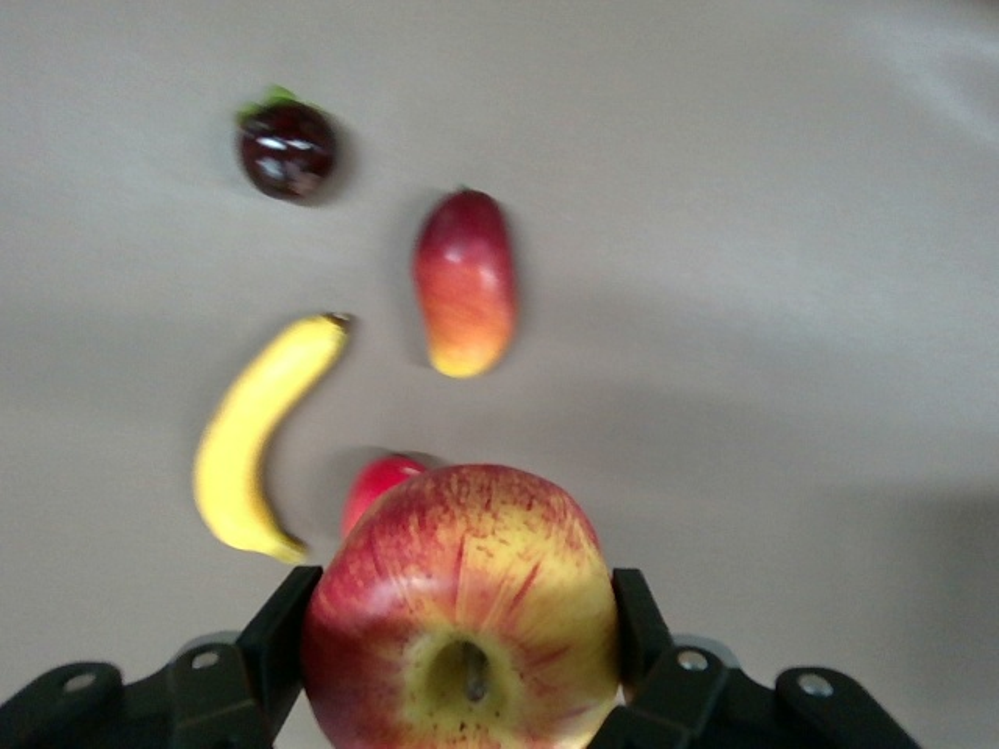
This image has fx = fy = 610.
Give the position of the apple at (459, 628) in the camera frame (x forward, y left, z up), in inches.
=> [4.8, 0.4, -2.0]
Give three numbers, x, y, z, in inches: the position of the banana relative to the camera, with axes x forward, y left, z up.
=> [16.3, 7.4, -3.1]
